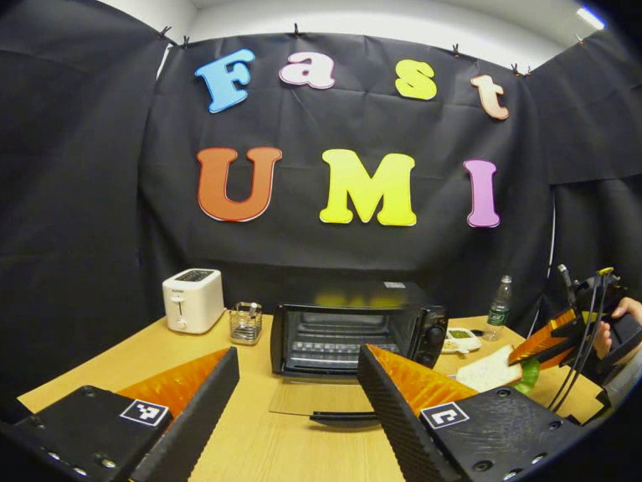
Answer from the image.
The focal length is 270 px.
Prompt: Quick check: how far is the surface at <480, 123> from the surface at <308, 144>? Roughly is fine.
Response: The surface at <480, 123> and the surface at <308, 144> are 28 in apart.

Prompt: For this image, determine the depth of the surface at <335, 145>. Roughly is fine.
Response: The surface at <335, 145> lies at roughly 34 in from the camera.

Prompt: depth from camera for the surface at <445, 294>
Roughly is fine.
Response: The depth of the surface at <445, 294> is 35 in.

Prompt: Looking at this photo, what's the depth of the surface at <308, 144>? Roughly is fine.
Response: The camera sees the surface at <308, 144> at a depth of 34 in.

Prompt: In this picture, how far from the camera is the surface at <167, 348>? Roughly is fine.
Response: The surface at <167, 348> has a depth from the camera of 20 in.

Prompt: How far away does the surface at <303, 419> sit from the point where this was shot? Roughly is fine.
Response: The camera is separated from the surface at <303, 419> by 14 in.

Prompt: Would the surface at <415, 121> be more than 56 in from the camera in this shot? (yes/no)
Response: No.

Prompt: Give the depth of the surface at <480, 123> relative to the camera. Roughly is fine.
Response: The camera sees the surface at <480, 123> at a depth of 33 in.

